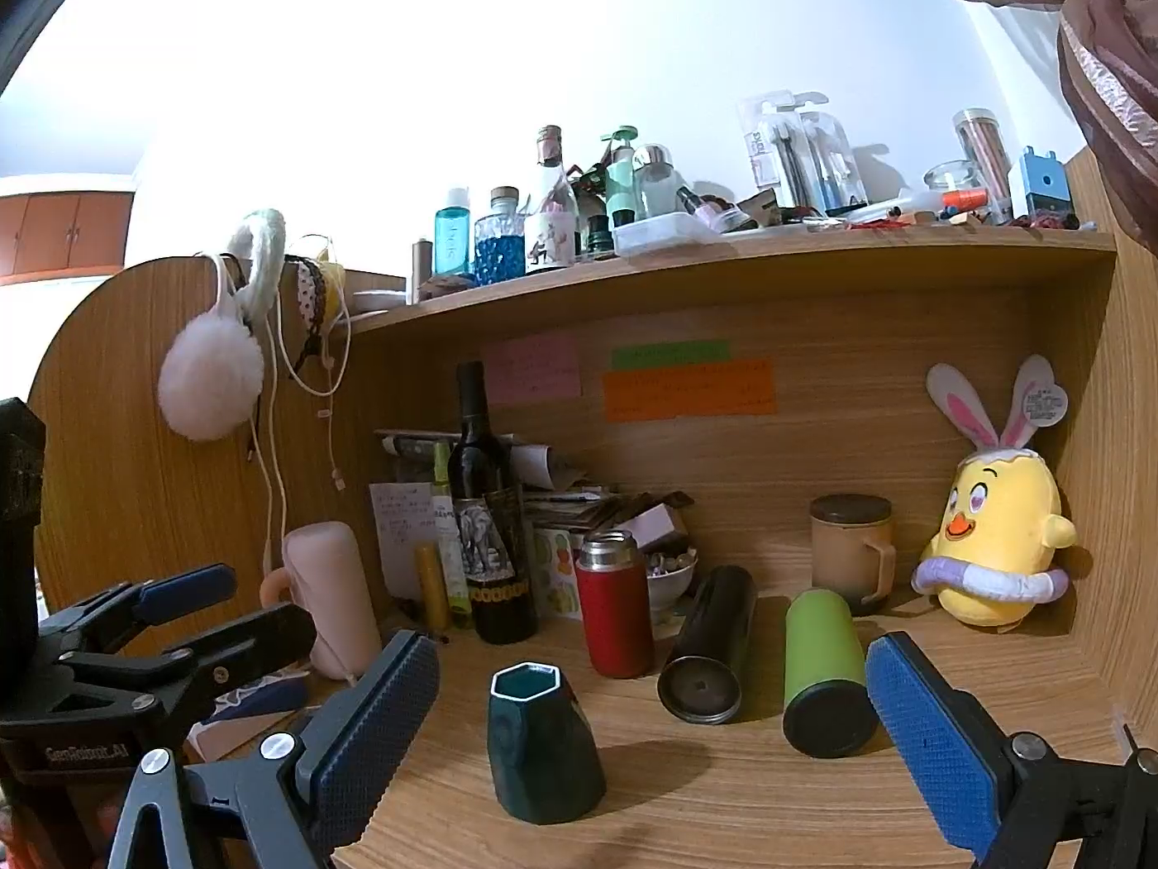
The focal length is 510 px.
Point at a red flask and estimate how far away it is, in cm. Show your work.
Pixel: (611, 566)
Edges: (582, 608), (648, 600)
Size in the image = sqrt((648 - 582)**2 + (608 - 600)**2) = 66 px
True size ~ 5.8 cm
Depth = focal length * true size / size in the image = 510 * 5.8 / 66 = 44.8 cm
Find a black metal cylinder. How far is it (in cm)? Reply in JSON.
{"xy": [698, 686], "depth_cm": 36.9}
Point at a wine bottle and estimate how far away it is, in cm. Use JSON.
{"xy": [487, 495], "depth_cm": 48.6}
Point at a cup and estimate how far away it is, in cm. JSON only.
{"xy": [855, 556], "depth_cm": 48.4}
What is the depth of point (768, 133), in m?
0.451
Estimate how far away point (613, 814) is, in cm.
27.6
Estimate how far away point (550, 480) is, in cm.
55.6
